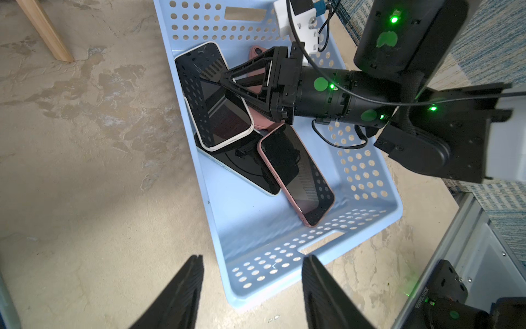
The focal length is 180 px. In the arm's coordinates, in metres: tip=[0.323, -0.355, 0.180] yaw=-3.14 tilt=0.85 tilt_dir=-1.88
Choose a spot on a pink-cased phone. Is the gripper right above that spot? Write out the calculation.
Pink-cased phone: pixel (260, 150)
Spot straight below the gripper: (215, 242)
Error right in the picture ≈ 0.054 m
Error up in the picture ≈ 0.118 m
Picture right, in the arm's axes = (cos(yaw), sin(yaw)) = (cos(-3.14), sin(-3.14)) = (-1.000, -0.002)
Picture up, in the arm's axes = (-sin(yaw), cos(yaw)) = (0.002, -1.000)
Move = error right × picture right + error up × picture up = 0.054 × (-1.000, -0.002) + 0.118 × (0.002, -1.000) = (-0.054, -0.118) m
Goal = tip + move = (0.323, -0.355) + (-0.054, -0.118) = (0.269, -0.473) m
Distance to move = √((-0.054)² + (-0.118)²) = 0.130 m
Lined up (within 0.02 m)? 0.130 ≥ 0.02, so no
